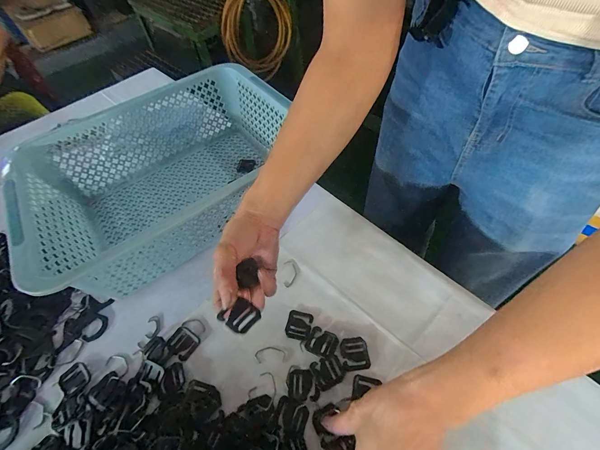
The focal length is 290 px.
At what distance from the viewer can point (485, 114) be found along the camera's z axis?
0.363m

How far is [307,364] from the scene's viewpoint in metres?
0.333

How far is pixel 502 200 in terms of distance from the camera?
407 millimetres

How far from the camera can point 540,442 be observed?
0.922 ft

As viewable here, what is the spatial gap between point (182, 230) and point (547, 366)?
444 mm

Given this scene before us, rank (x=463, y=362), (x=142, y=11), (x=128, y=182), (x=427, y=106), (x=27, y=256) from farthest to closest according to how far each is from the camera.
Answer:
(x=142, y=11) > (x=128, y=182) > (x=427, y=106) > (x=27, y=256) > (x=463, y=362)

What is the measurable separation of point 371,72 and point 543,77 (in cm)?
17.9

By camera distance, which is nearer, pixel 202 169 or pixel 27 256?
pixel 27 256

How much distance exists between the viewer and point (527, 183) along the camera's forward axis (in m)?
0.375

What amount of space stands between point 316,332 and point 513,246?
0.321m

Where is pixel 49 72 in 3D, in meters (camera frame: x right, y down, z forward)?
(-1.768, -1.073, 2.037)

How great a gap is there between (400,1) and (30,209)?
482mm

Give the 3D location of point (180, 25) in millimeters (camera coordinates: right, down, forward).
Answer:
(-601, -1002, 1446)

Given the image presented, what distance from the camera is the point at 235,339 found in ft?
1.170

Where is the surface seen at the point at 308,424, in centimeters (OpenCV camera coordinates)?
(0.9, 20.8, 30.1)

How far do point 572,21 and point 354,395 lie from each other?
414mm

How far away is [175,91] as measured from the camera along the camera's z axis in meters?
0.505

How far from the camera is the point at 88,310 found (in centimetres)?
39.0

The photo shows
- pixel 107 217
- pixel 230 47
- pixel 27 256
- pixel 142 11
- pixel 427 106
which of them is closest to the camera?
pixel 27 256

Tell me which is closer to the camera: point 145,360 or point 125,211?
point 145,360

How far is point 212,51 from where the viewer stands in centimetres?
135.7

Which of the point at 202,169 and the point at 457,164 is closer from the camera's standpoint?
the point at 457,164

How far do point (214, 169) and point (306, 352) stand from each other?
36.1 centimetres
